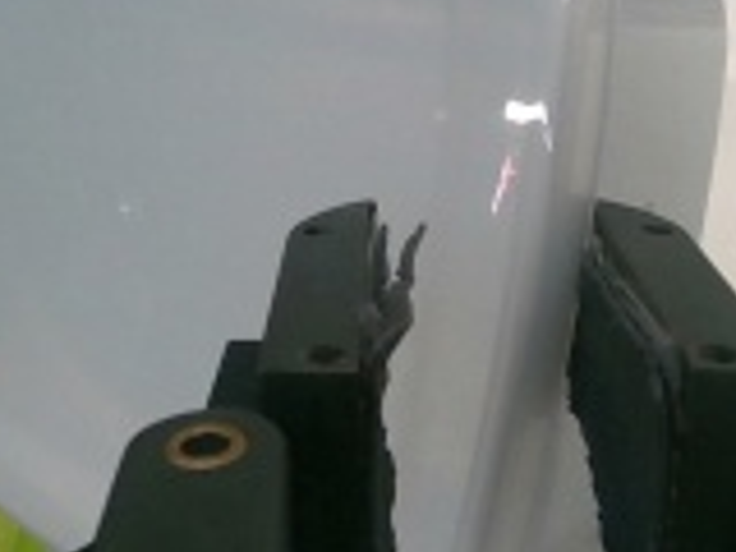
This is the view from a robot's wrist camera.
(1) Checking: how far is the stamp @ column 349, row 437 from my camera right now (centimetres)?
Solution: No stamp visible
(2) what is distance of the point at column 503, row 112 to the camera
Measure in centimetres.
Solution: Approximately 10.6 cm
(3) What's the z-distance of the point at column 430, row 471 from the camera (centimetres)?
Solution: Approximately 11.7 cm
